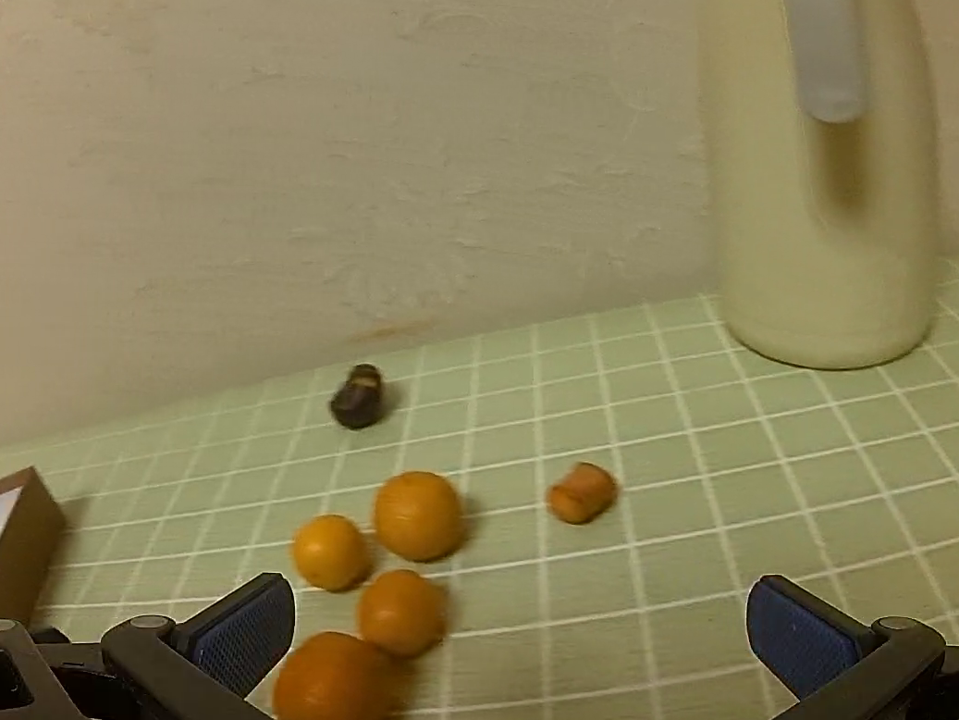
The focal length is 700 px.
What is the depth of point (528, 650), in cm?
25.2
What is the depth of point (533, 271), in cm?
47.0
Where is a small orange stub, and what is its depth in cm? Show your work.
Pixel: (587, 490)
Opposite edges: (558, 517), (607, 472)
Apparent size = √((607 - 558)² + (517 - 472)²) = 67 px
Physical size ≈ 2.9 cm
Distance = focal length × physical size / apparent size = 700 × 2.9 / 67 = 30.3 cm
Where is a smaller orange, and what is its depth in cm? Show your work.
Pixel: (330, 552)
Opposite edges: (310, 521), (350, 585)
Apparent size = √((350 - 310)² + (585 - 521)²) = 75 px
Physical size ≈ 3.3 cm
Distance = focal length × physical size / apparent size = 700 × 3.3 / 75 = 30.8 cm
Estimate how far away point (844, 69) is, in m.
0.223
